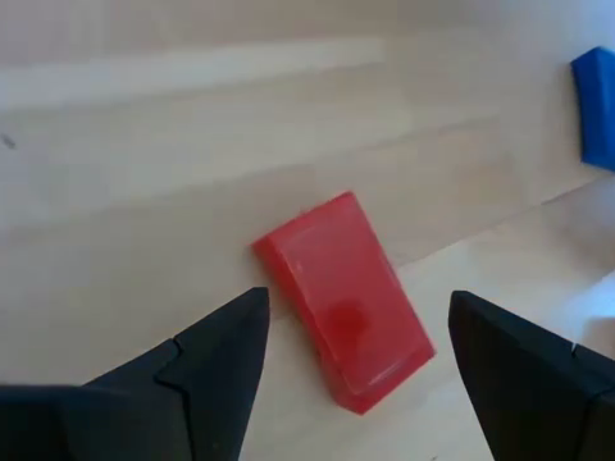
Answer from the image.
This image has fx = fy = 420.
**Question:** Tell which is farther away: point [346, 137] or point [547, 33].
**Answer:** point [547, 33]

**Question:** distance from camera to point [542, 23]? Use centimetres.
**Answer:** 22.5

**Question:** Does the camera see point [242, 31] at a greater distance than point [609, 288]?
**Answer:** Nope.

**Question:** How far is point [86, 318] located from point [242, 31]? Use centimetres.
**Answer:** 10.7

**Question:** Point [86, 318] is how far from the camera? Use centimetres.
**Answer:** 11.2

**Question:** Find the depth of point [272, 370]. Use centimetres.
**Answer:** 12.9

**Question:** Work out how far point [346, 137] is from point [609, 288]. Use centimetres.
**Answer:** 16.1

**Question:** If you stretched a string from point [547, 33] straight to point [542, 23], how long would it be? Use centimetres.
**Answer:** 0.6

